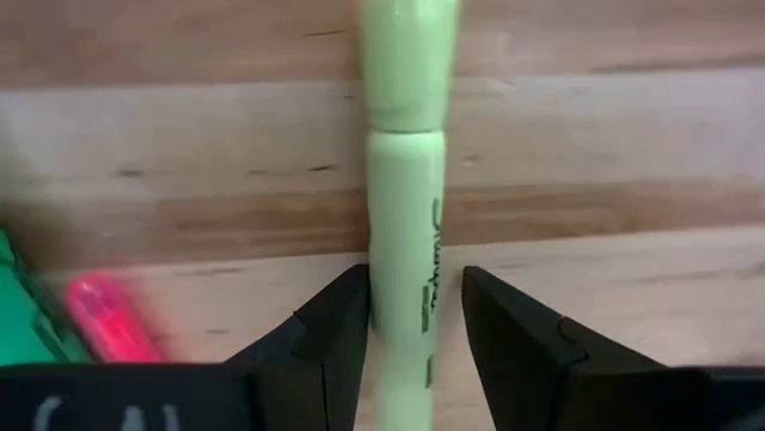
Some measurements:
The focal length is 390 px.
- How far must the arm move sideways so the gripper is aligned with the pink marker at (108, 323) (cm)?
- Left by 8.0 cm.
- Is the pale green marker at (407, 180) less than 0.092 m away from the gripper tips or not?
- Yes.
